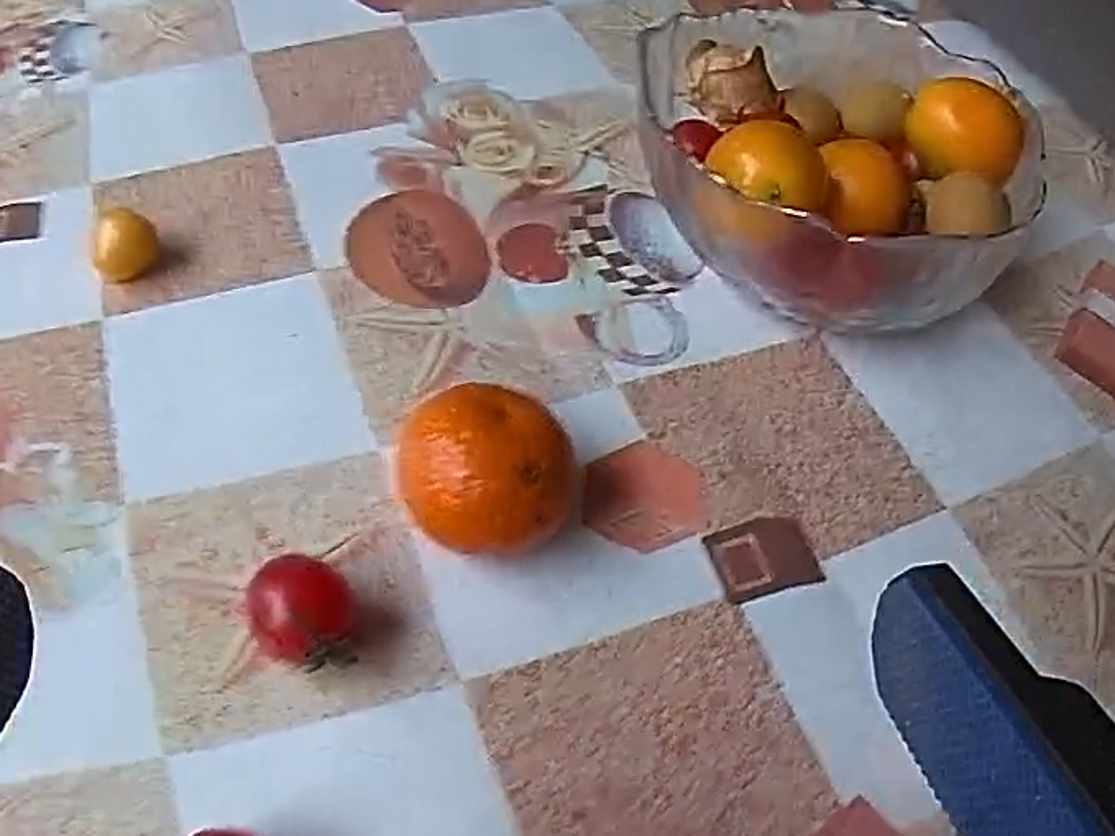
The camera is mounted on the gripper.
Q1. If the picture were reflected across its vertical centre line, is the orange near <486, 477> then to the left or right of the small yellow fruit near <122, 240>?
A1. left

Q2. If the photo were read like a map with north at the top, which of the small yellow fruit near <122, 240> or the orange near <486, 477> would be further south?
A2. the orange

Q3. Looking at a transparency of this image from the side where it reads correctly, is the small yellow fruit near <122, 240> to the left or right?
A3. left

